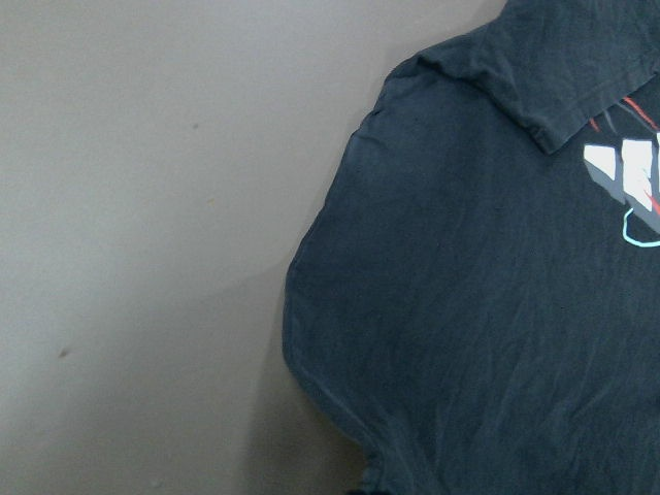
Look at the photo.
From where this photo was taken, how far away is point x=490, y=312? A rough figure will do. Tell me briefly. 0.32 m from the camera.
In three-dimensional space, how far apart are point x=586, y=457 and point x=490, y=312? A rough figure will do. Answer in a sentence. The distance is about 0.11 m.
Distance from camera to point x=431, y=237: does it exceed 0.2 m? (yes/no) yes
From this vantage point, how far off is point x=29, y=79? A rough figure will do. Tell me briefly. Close to 0.27 m.
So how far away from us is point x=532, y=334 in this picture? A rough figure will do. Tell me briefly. 0.32 m, roughly.
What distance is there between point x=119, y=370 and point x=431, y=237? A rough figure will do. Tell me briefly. Just about 0.20 m.
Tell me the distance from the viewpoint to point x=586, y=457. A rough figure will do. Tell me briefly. 0.31 m or so.
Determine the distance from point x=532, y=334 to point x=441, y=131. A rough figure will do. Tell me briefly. roughly 0.15 m
